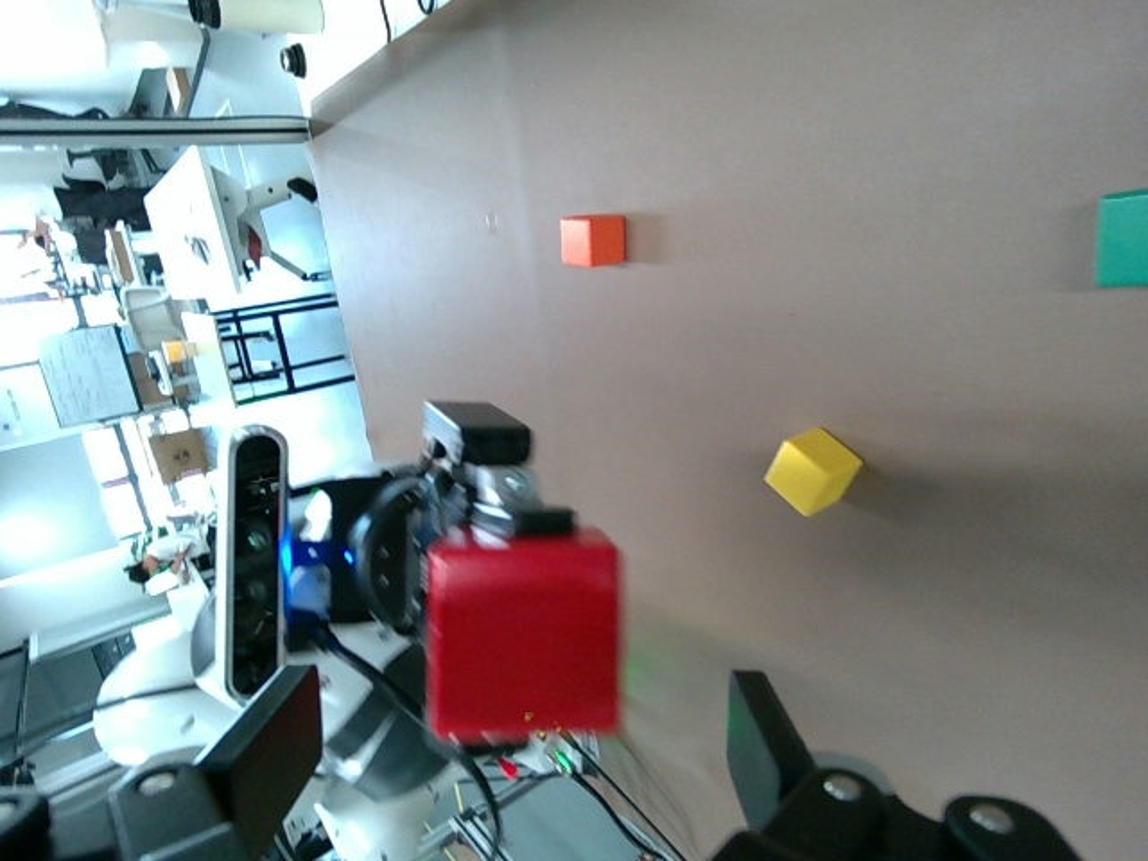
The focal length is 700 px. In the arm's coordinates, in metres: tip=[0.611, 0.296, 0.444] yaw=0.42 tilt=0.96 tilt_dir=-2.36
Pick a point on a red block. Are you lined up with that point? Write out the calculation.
Red block: pixel (524, 632)
Where the gripper would land, going straight down: (571, 665)
Offset right in the picture: about -0.010 m
Offset up in the picture: about 0.008 m
Picture right, in the arm's axes = (cos(yaw), sin(yaw)) = (cos(0.42), sin(0.42)) = (0.913, 0.408)
Picture up, in the arm's axes = (-sin(yaw), cos(yaw)) = (-0.408, 0.913)
Move = offset right * picture right + offset up * picture up = -0.010 * (0.913, 0.408) + 0.008 * (-0.408, 0.913) = (-0.012, 0.003) m
Target = tip + move = (0.611, 0.296) + (-0.012, 0.003) = (0.599, 0.299) m
Distance to move = sqrt((-0.012)^2 + 0.003^2) = 0.012 m
Lined up (within 0.02 m)? 0.012 < 0.02, so yes
